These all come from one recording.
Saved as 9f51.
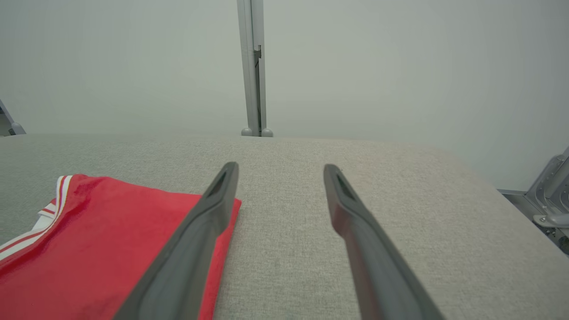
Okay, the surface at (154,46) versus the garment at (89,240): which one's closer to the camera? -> garment at (89,240)
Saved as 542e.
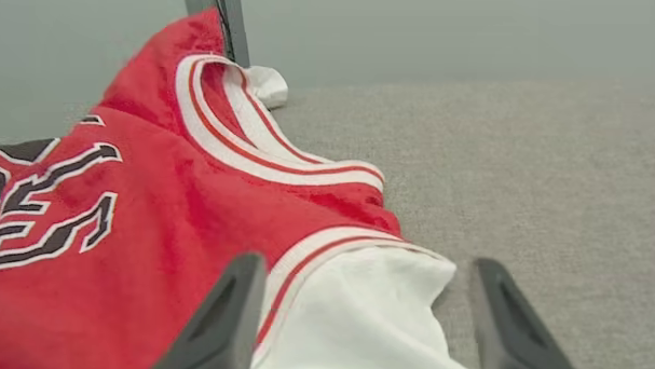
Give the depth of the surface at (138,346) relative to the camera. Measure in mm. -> 193
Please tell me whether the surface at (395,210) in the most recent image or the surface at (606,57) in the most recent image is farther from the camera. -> surface at (606,57) in the most recent image
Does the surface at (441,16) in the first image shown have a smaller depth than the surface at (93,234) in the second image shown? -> No
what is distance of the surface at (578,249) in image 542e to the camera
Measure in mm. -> 241
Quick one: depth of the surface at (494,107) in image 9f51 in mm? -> 624
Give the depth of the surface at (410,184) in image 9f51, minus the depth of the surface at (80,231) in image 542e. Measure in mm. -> 75
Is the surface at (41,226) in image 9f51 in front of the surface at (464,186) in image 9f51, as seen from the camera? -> Yes
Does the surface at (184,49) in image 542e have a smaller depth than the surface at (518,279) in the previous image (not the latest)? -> No
